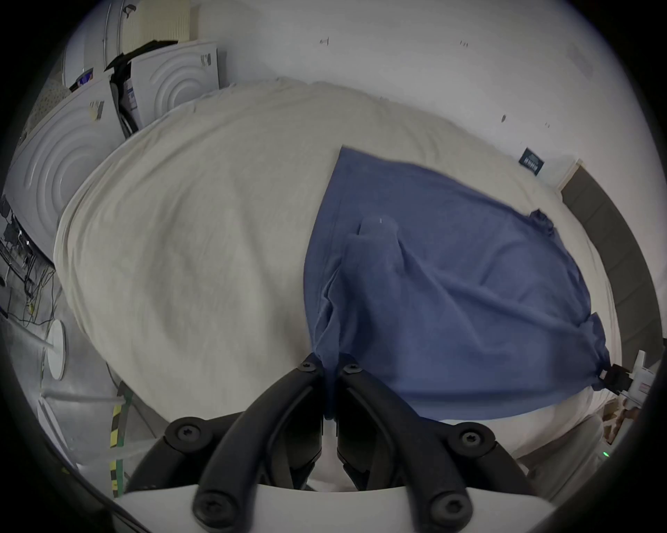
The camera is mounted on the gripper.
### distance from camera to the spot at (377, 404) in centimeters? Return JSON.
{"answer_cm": 5.9}

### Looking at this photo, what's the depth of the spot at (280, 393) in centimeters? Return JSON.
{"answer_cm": 6.4}

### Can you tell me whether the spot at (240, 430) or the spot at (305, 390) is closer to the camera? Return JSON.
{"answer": "spot at (240, 430)"}

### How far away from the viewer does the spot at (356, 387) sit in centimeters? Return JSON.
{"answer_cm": 7.1}

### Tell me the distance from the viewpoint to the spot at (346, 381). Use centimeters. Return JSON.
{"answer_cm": 7.6}

